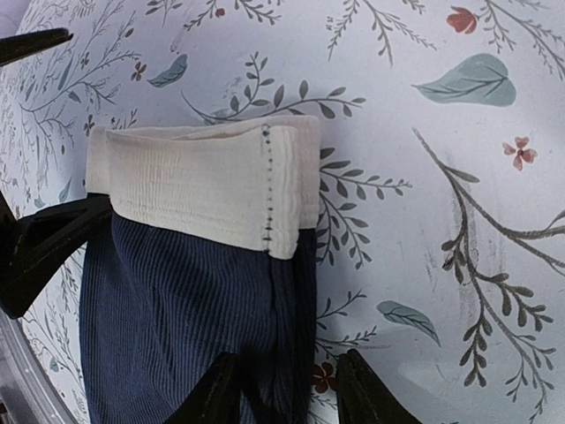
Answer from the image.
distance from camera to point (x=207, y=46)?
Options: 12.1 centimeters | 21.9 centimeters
12.1 centimeters
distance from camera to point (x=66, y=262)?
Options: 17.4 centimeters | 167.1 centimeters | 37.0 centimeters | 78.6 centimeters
17.4 centimeters
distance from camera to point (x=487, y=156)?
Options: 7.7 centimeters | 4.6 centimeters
7.7 centimeters
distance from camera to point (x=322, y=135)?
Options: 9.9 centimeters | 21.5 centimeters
9.9 centimeters
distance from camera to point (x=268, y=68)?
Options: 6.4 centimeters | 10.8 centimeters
10.8 centimeters
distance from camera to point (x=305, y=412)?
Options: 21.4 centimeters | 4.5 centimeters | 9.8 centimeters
9.8 centimeters
